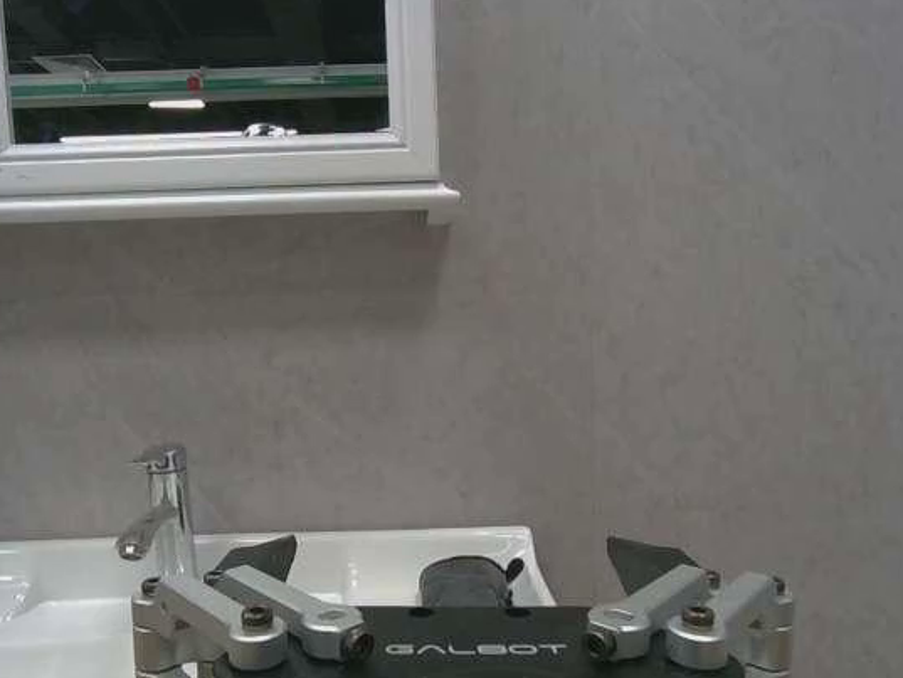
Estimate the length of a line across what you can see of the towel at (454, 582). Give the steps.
Physical size ≈ 9.9 cm
Opposite edges: (419, 582), (512, 582)
Size in the image = 512 - 419 = 93 px
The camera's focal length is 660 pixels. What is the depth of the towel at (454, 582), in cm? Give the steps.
Distance = focal length × physical size / size in the image = 660 × 9.9 / 93 = 70.3 cm
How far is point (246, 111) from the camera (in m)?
0.687
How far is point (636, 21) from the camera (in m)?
0.759
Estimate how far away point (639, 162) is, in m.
0.773
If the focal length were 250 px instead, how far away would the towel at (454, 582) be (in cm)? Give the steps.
Distance = focal length × physical size / size in the image = 250 × 9.9 / 93 = 26.6 cm
